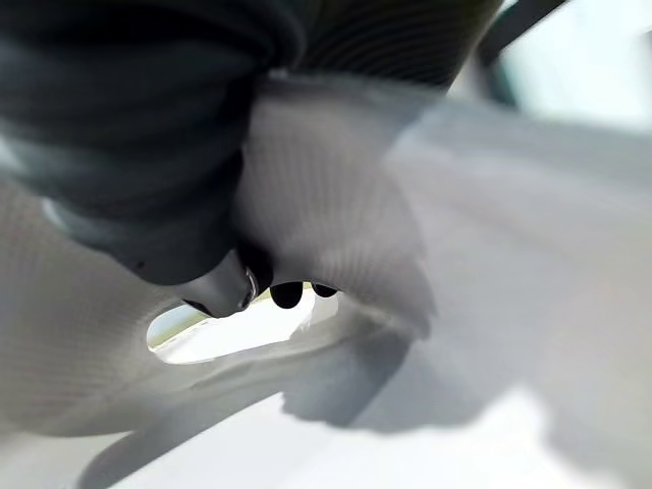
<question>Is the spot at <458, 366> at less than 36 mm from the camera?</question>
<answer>no</answer>
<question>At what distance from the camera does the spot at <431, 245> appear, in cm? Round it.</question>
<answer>7 cm</answer>
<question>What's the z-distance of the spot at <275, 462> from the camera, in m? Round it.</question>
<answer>0.08 m</answer>
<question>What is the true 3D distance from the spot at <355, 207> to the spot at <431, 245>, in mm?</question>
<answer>20 mm</answer>
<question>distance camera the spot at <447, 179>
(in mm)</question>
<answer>60 mm</answer>
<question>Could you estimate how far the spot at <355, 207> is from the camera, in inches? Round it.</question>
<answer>3 in</answer>
